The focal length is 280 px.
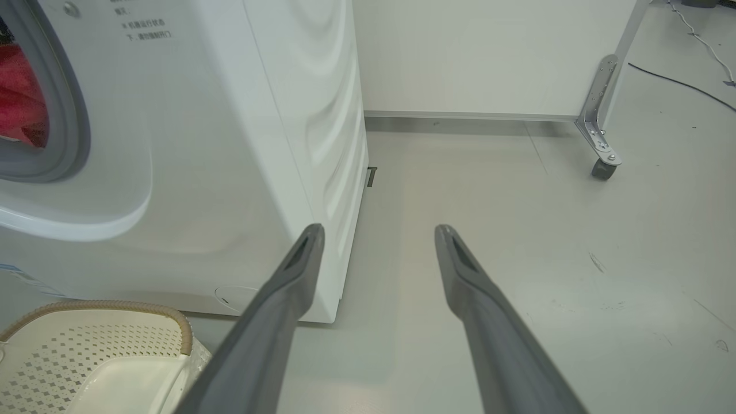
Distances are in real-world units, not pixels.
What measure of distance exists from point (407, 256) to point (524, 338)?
462 mm

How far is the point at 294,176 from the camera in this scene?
262 millimetres

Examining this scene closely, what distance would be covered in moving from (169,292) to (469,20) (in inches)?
29.40

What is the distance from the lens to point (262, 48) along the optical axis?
0.197 meters

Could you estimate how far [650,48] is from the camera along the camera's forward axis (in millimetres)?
1187

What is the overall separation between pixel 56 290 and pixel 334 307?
0.487 metres

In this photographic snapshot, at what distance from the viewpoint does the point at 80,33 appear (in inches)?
6.49

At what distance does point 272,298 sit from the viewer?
7.0cm

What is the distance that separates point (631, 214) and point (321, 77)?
0.650 metres

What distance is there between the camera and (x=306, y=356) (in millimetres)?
406

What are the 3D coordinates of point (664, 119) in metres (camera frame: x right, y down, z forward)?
(0.876, -0.256, 0.784)

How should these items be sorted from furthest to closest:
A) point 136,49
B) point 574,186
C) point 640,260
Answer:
1. point 574,186
2. point 640,260
3. point 136,49

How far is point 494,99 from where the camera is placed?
705 mm

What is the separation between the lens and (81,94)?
0.651 feet

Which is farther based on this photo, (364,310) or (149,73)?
(364,310)

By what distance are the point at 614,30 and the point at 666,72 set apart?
0.781 m

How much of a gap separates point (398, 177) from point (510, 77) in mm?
359

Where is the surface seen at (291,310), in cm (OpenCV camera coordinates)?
(-2.0, 2.8, 7.4)

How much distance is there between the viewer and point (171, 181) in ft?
0.748

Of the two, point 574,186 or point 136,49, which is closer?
point 136,49

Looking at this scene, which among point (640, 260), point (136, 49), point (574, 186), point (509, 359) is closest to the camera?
point (509, 359)

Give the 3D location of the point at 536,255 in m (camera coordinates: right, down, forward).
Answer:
(0.305, 0.087, 0.502)

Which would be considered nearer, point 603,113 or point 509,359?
point 509,359
